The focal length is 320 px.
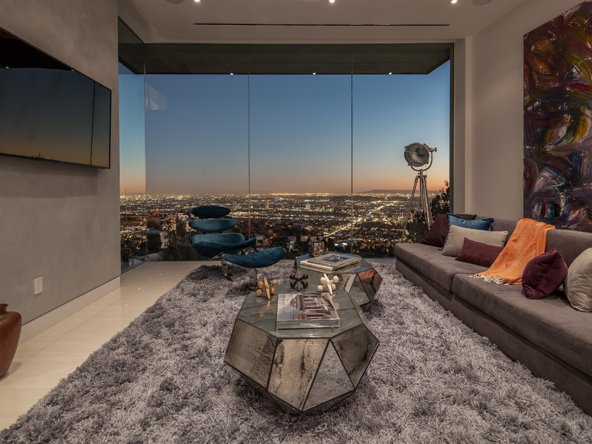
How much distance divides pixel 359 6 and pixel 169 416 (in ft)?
14.1

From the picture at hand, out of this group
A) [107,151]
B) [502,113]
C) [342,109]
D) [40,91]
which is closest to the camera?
[40,91]

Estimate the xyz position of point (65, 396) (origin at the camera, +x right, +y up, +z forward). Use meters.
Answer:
(-1.12, -0.85, 1.53)

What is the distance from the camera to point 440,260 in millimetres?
3068

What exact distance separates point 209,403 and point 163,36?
4.78 metres

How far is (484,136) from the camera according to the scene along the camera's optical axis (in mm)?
4240

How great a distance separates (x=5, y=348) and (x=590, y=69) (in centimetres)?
472

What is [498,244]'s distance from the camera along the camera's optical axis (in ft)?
9.89

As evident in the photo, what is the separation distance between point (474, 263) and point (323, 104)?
321cm

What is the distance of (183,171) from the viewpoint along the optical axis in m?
4.90

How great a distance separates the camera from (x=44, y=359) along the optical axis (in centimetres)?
199

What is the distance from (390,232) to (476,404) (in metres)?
3.74

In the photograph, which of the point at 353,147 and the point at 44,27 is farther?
the point at 353,147

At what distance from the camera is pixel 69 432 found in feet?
4.26

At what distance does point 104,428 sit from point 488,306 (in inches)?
87.4

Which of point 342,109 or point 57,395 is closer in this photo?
point 57,395

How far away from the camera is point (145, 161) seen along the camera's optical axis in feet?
15.7

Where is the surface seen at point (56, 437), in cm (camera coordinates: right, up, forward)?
(-97, -87, 127)

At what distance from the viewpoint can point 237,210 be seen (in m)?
4.95

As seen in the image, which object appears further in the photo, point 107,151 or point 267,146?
point 267,146

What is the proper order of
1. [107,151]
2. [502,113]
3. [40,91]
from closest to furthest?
[40,91] → [107,151] → [502,113]

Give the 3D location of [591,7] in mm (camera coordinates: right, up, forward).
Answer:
(2503, 1822, 2722)

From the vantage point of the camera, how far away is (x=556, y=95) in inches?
121
